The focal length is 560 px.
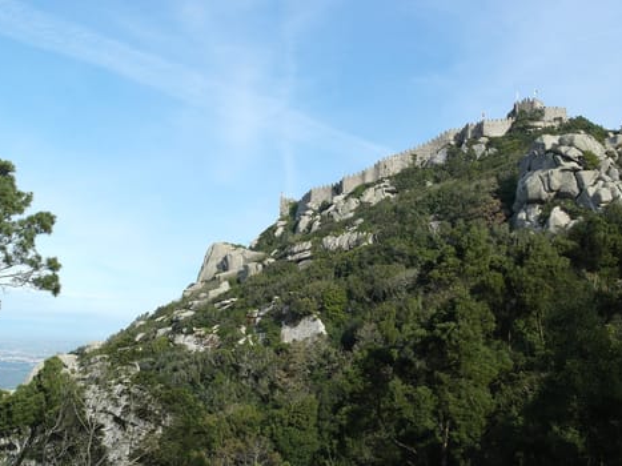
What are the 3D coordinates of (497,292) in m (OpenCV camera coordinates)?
(7.74, 2.47, 23.74)

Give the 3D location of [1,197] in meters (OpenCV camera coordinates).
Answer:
(-6.70, -0.76, 11.71)

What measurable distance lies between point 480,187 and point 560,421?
40006mm

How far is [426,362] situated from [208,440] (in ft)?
39.1

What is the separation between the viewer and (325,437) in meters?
26.9

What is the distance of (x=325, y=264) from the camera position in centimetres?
5356

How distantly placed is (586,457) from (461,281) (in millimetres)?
18582

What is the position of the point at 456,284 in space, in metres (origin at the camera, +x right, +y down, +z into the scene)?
(7.64, 2.71, 30.01)

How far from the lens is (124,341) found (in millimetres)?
54034

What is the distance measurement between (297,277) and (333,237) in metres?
8.74

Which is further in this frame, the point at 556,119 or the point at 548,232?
the point at 556,119

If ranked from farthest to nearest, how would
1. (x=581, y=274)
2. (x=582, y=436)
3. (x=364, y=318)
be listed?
1. (x=364, y=318)
2. (x=581, y=274)
3. (x=582, y=436)

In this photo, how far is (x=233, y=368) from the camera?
139 ft

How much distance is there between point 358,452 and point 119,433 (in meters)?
9.92

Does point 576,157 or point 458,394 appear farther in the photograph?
point 576,157

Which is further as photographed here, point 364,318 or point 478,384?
point 364,318

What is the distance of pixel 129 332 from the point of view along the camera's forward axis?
199 feet

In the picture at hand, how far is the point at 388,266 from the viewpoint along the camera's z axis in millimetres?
45434

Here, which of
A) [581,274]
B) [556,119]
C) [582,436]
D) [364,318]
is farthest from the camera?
[556,119]

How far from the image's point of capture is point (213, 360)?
4311 centimetres

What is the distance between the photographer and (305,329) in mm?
44931

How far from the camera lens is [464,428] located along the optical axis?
16.3m

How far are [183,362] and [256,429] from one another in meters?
16.3
